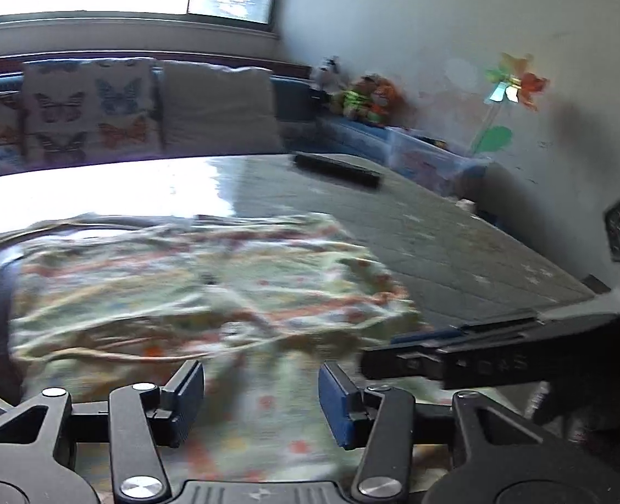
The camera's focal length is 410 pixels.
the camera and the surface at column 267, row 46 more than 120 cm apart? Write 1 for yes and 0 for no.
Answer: 1
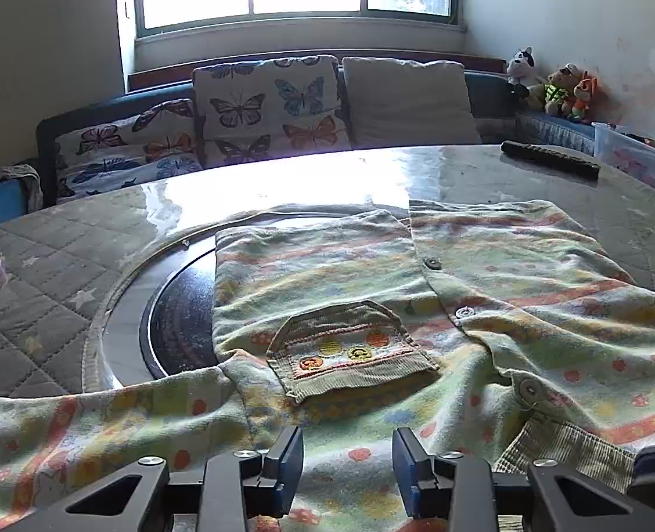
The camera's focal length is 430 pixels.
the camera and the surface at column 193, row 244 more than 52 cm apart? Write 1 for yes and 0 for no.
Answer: 0
